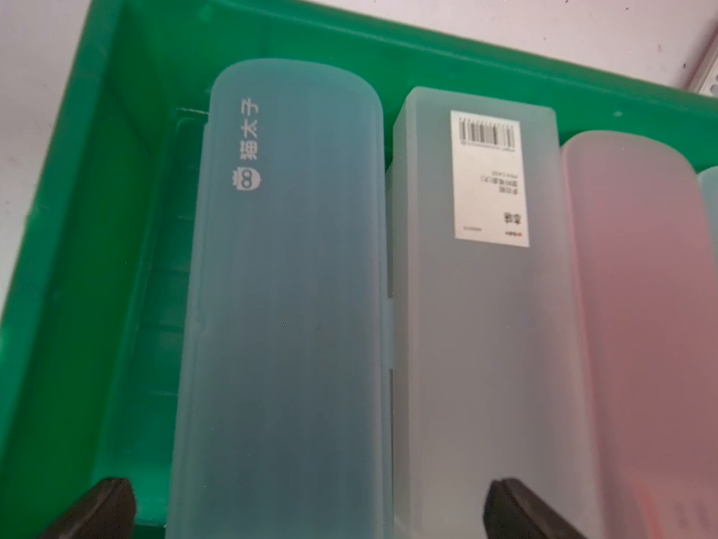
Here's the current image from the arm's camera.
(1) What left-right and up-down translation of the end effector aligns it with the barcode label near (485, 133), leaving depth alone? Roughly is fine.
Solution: Right by 7cm, up by 7cm
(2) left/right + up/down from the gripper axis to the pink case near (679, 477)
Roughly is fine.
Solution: Right by 14cm, down by 4cm
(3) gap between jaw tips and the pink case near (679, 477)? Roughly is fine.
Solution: 15cm
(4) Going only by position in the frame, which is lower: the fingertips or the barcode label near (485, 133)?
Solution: The fingertips
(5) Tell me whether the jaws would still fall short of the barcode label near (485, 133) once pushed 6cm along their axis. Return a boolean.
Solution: True
